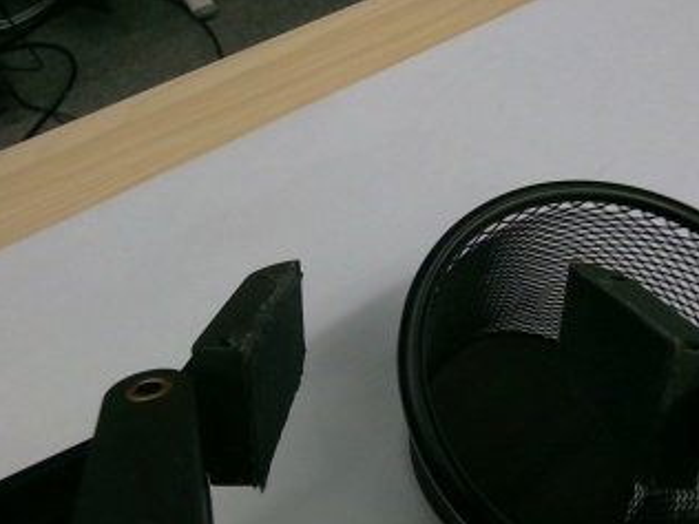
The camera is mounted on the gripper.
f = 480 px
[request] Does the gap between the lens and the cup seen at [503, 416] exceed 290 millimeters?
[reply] no
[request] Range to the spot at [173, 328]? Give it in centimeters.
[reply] 22.0 centimeters
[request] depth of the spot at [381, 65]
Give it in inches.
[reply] 12.5 inches
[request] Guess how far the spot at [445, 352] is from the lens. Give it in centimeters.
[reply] 19.0 centimeters
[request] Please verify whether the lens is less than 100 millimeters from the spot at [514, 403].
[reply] no
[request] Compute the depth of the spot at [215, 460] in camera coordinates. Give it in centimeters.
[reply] 7.5 centimeters
